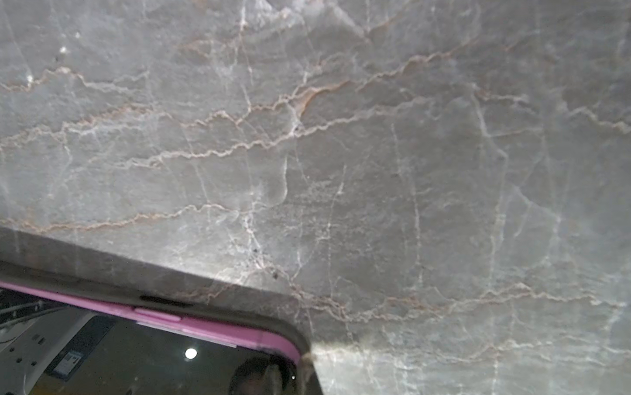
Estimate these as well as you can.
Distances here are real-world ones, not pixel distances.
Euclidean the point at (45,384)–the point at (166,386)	5.0 cm
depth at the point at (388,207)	9.6 cm
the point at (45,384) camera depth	10.4 cm
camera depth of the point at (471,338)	10.5 cm
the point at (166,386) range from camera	10.5 cm
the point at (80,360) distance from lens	10.2 cm
